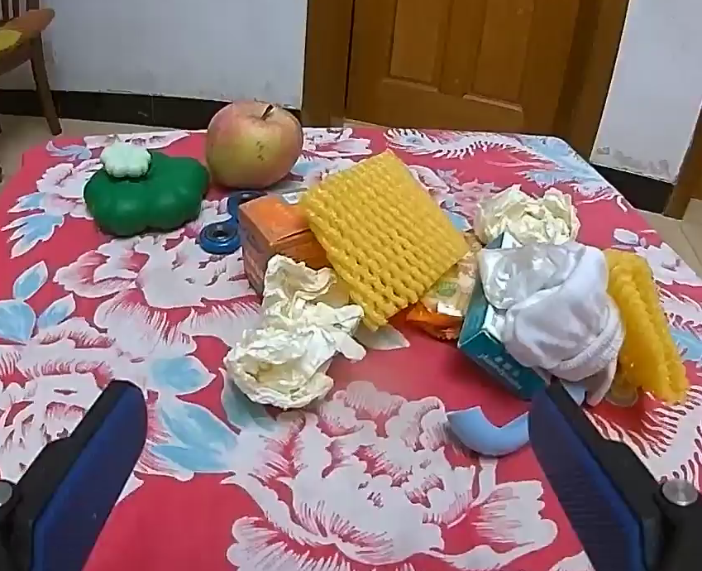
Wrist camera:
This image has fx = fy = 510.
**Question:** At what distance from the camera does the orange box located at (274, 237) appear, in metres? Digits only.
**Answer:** 0.254

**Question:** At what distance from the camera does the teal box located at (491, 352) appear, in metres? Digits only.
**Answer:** 0.232

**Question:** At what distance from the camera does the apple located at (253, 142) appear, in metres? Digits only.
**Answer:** 0.343

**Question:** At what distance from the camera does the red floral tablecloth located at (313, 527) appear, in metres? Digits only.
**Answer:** 0.189

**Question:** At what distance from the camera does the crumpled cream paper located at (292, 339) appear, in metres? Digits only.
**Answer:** 0.217

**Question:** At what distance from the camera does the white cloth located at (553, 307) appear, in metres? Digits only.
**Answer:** 0.201

